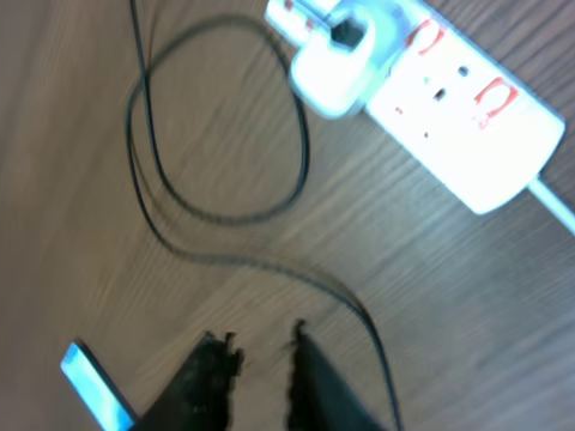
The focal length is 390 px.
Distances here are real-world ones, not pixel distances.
[request] How much distance lies between the spot at pixel <19, 120> and the spot at pixel <215, 111>, point to point?
[reply] It's about 32.8 centimeters.
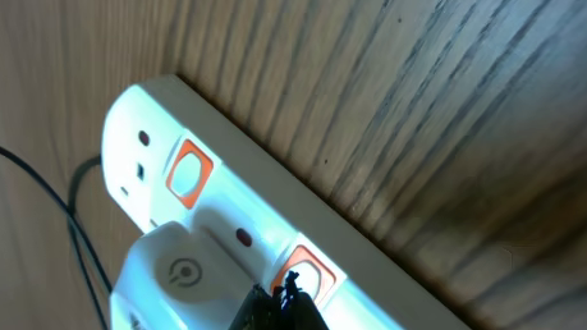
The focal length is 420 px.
[request] How much distance lies between the spot at pixel <159, 161> and the spot at pixel <183, 117>, point to point?
[reply] It's about 1.9 centimeters.
